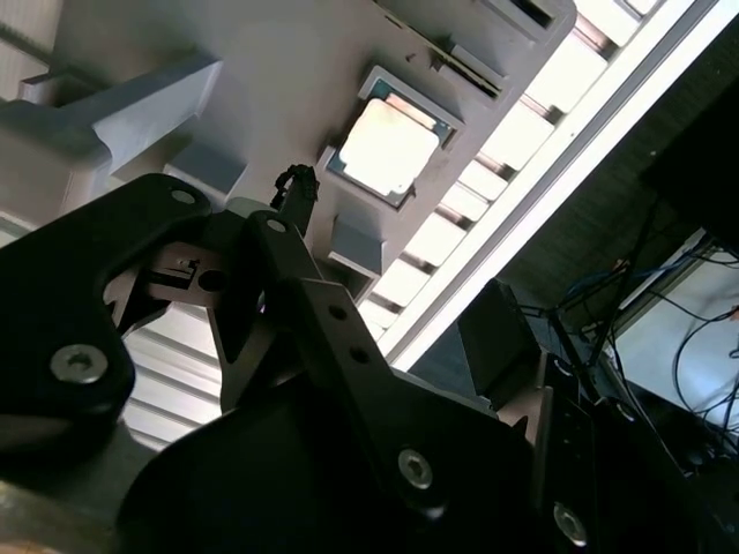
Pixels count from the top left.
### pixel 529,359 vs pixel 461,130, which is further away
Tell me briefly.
Pixel 461,130, by depth.

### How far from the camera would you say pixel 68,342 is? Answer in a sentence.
I'd estimate 0.063 meters.

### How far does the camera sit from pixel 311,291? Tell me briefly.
0.091 meters or so.

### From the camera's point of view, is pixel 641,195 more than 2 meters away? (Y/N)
N

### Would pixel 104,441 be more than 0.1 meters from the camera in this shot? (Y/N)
N

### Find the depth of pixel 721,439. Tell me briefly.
1.507 meters.

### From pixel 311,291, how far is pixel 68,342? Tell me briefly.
Around 0.042 meters, point to point.

